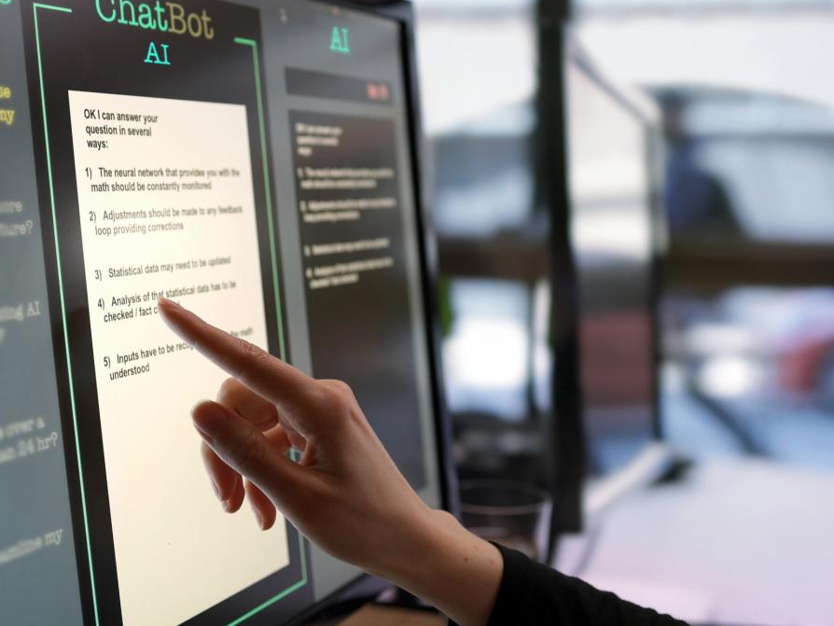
What's the camera's distance to the computer monitor at (613,271) in mm? Reply in plain English. Along the camera's viewing axis, the computer monitor at (613,271) is 861 millimetres out.
